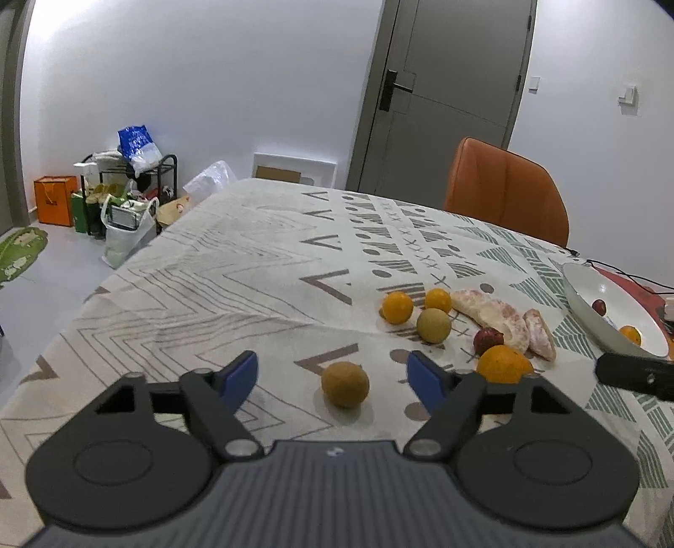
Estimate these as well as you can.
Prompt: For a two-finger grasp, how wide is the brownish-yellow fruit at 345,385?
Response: Looks like 26 mm.

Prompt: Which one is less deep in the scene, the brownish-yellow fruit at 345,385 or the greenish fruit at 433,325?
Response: It's the brownish-yellow fruit.

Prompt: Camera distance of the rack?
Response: It's 1463 mm away.

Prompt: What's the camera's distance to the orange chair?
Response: Around 790 mm.

